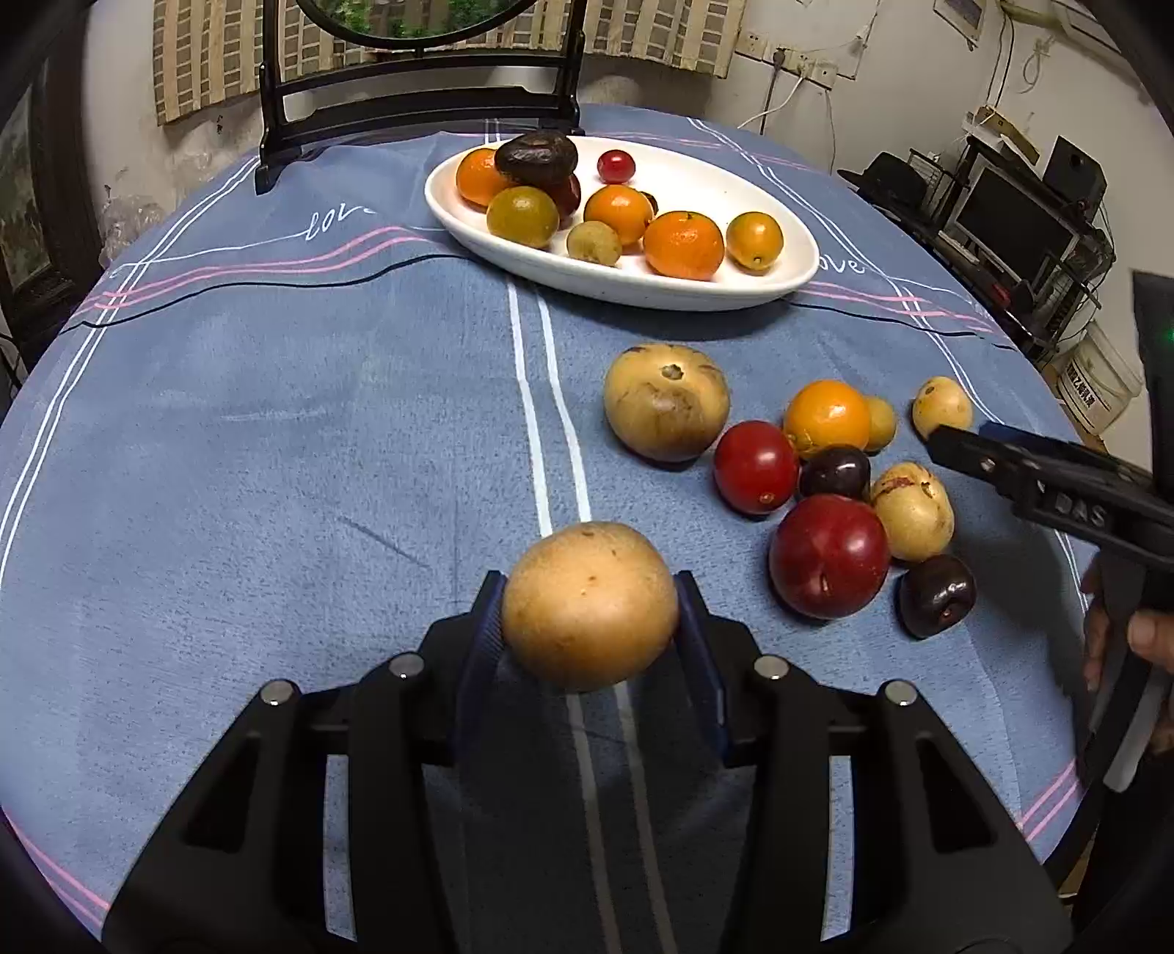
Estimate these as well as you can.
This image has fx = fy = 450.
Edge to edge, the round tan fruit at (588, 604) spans 4.3 cm.
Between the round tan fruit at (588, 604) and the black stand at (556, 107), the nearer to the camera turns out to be the round tan fruit.
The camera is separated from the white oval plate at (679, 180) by 32.0 cm.
